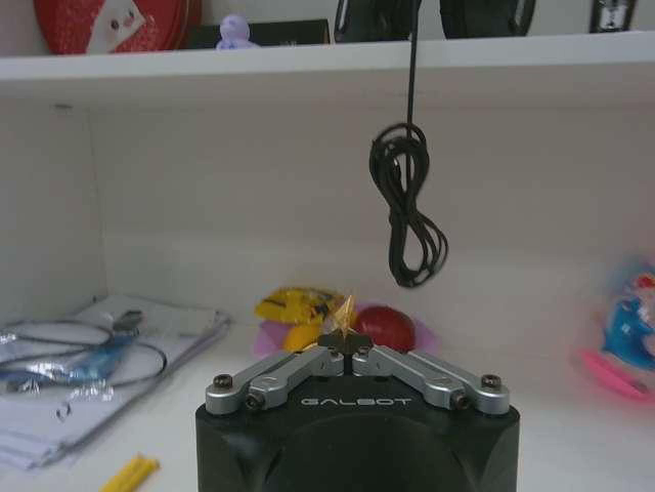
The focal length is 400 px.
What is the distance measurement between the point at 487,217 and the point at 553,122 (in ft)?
0.444

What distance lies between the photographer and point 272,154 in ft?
1.862

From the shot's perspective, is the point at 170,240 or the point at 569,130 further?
the point at 170,240

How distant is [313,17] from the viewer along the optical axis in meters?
0.512

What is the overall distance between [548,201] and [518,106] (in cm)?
12.5

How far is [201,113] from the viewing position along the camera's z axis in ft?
1.893

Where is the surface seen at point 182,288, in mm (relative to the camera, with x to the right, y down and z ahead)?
(-231, 65, 652)

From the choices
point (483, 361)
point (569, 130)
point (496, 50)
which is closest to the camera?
point (496, 50)

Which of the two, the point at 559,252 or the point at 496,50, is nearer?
the point at 496,50

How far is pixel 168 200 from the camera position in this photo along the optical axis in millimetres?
622

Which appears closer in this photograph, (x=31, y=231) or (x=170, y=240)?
(x=31, y=231)

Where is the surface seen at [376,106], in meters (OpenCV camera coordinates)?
(0.064, -0.177, 0.496)

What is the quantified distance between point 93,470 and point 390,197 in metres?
0.337

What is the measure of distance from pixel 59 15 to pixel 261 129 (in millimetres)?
290

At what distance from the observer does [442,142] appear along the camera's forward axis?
20.23 inches

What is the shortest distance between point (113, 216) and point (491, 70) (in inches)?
23.56

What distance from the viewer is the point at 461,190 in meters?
0.522

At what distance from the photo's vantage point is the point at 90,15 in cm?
49.9

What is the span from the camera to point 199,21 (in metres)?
0.513

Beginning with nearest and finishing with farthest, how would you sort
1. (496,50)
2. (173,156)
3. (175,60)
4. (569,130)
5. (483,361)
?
(496,50), (175,60), (569,130), (483,361), (173,156)

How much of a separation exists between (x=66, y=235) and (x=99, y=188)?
0.316 ft

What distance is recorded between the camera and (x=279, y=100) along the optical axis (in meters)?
0.476

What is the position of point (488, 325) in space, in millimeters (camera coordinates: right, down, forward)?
(228, 106, 553)
